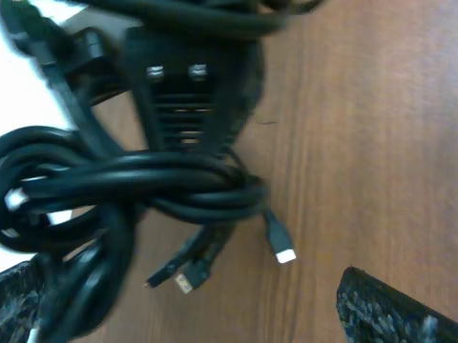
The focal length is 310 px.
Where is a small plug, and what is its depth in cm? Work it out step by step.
Pixel: (278, 234)
Endpoints: (269, 210), (286, 261)
Span in pixels = sqrt((286 - 269)**2 + (261 - 210)**2) = 54 px
Real span ~ 5.3 cm
Distance = focal length * real span / span in pixels = 310 * 5.3 / 54 = 30.4 cm
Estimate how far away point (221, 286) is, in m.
0.34
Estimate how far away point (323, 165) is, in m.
0.30
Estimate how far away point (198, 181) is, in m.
0.09
